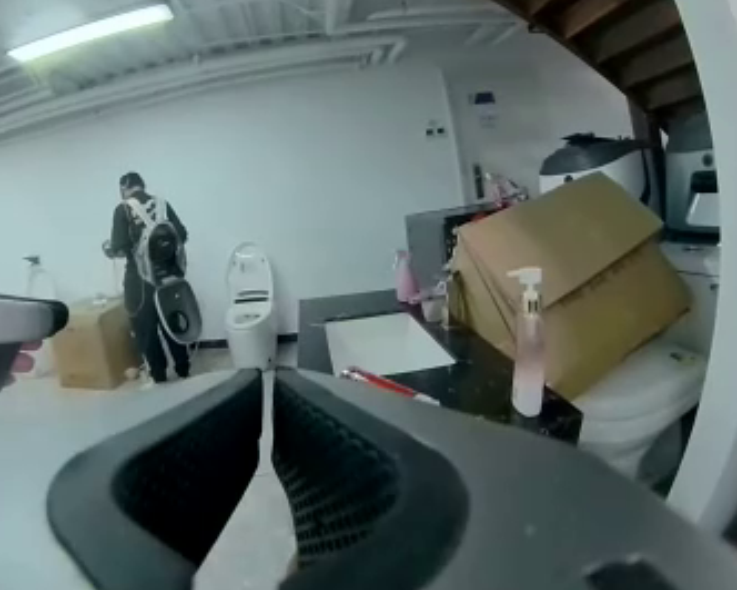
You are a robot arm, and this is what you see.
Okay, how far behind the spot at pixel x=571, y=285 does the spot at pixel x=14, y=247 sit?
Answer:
roughly 4.9 ft
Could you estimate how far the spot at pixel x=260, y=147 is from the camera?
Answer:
roughly 8.7 ft
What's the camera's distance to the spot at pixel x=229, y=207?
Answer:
roughly 8.9 ft
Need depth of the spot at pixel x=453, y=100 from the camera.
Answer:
roughly 9.9 ft
